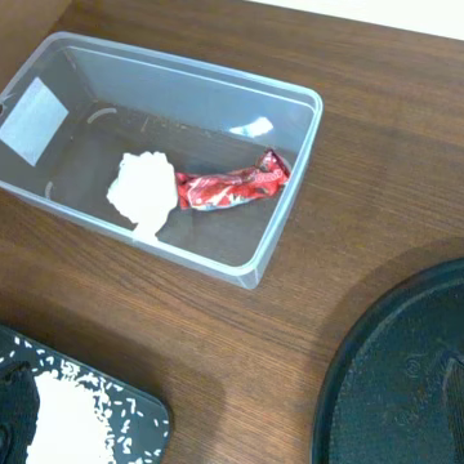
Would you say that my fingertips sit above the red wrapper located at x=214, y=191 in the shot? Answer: No.
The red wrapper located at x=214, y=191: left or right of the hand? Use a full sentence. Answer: Aligning the TCP with the red wrapper located at x=214, y=191 requires a shift to the left.
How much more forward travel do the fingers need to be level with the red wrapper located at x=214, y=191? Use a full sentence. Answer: Projected onto the approach axis, the distance from the fingertips to the red wrapper located at x=214, y=191 comes to 13.3 in.
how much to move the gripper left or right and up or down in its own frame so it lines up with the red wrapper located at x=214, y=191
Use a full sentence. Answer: The alignment correction needed for the red wrapper located at x=214, y=191 in gripper coordinates is 1.2 in left and 3.1 in down.
